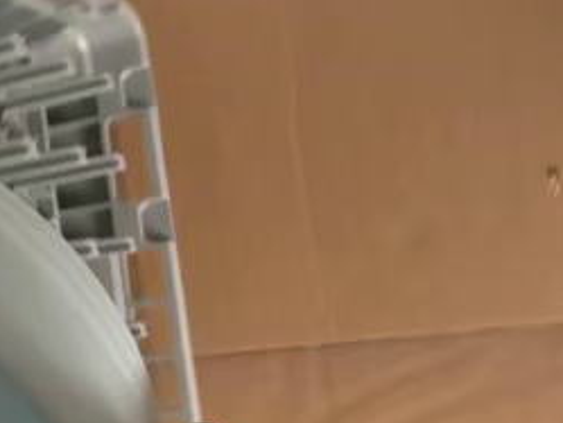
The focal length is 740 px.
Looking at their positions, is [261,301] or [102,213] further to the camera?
[261,301]

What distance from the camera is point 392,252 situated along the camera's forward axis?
0.651m

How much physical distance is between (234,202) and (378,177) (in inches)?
5.16

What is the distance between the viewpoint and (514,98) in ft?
2.064

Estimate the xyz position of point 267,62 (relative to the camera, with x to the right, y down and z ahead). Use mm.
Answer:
(-15, -135, 673)

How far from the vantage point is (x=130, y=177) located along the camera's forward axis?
51.9cm

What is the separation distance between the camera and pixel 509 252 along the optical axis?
0.631 m

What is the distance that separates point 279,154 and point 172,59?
0.454ft

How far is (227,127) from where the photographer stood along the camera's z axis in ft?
2.238

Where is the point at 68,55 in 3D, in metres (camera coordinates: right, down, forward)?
(-0.149, -0.110, 0.500)

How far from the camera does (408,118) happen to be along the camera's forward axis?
64.7 cm

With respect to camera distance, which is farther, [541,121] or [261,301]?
[261,301]

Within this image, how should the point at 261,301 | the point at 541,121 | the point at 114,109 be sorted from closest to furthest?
the point at 114,109, the point at 541,121, the point at 261,301

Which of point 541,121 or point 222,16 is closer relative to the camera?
point 541,121

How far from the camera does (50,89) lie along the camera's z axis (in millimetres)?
482

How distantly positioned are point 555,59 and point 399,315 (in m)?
0.241

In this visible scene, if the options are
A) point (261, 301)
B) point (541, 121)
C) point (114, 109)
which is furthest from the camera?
point (261, 301)

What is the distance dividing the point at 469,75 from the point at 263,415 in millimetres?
346

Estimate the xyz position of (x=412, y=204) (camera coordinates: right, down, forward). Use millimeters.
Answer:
(108, -6, 647)

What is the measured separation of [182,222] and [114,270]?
0.613 ft

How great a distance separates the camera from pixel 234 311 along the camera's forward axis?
2.236ft

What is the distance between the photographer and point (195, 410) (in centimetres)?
50.6

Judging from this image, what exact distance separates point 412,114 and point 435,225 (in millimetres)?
96
